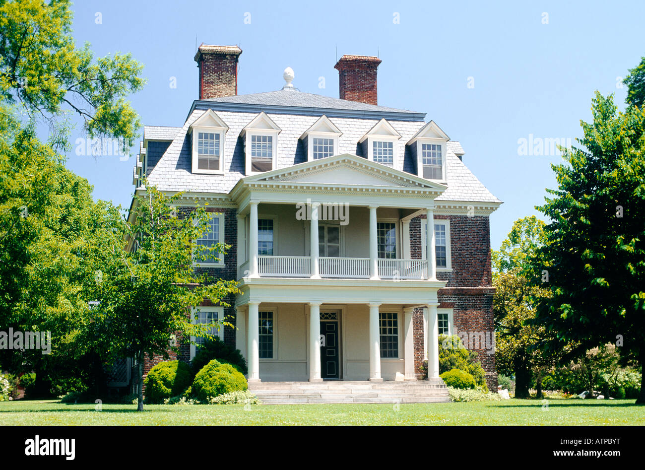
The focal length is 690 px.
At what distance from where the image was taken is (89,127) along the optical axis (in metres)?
23.5

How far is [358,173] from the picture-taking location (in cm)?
2623

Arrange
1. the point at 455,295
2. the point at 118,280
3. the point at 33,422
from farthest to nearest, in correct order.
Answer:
the point at 455,295, the point at 118,280, the point at 33,422

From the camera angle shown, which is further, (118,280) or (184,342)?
(184,342)

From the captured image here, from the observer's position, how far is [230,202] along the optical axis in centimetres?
2744

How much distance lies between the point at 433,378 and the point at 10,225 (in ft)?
51.4

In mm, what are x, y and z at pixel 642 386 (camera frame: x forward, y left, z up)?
(20438, -9492, -4506)

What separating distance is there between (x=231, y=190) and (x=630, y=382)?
20.9 meters

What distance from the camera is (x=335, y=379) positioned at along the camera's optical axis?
2797 centimetres

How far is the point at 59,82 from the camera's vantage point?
2245 cm

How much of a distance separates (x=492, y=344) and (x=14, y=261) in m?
19.2

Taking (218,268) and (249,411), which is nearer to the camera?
(249,411)

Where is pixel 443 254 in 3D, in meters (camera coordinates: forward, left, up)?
(29.38, -5.15, -0.83)

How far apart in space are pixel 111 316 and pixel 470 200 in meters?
16.8

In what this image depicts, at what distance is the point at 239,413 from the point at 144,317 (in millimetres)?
3785

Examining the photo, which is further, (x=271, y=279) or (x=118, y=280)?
(x=271, y=279)

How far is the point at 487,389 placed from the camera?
92.1 ft

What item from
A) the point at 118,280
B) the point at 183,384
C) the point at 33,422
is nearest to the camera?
the point at 33,422

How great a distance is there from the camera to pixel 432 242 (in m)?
26.8

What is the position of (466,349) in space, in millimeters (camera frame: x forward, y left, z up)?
(28406, -5926, -4708)

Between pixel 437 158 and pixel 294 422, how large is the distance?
18977 mm

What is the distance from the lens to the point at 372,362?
84.2 ft

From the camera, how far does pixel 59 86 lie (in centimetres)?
2253
